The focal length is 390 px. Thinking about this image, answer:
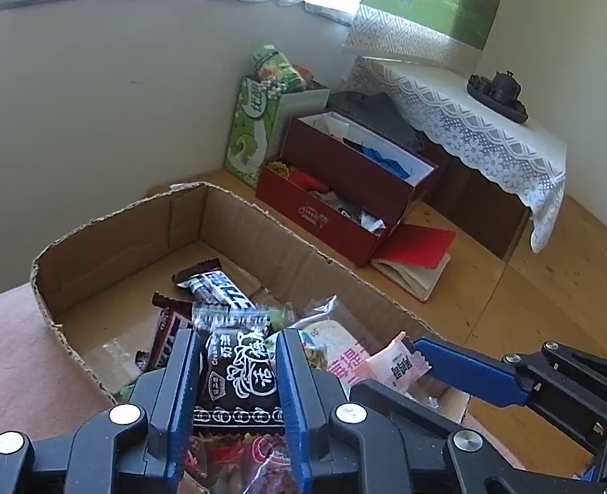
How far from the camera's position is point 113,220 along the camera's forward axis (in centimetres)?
24.9

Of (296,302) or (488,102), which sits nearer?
(296,302)

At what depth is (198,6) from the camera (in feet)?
1.974

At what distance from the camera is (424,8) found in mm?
1157

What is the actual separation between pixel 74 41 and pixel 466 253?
1.005 meters

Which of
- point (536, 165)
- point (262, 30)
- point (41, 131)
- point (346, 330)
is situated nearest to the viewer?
point (346, 330)

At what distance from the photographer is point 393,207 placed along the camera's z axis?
2.504 feet

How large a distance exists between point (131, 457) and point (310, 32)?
992 mm

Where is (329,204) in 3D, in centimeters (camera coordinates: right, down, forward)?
(5.4, -8.7, 80.5)

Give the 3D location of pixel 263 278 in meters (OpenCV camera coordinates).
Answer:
(-0.033, 0.026, 0.319)

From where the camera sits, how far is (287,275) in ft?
0.998

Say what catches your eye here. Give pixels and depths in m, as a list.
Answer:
- cardboard box [119, 232]: 0.259 m
- black snack packet [239, 377]: 0.110 m

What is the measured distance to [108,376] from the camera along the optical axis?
21.6 cm

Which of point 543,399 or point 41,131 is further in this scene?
point 41,131

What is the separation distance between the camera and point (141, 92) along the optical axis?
63.0 centimetres

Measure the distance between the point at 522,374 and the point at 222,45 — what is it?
2.528 feet

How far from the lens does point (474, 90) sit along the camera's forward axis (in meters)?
1.120

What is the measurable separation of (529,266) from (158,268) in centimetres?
113.5
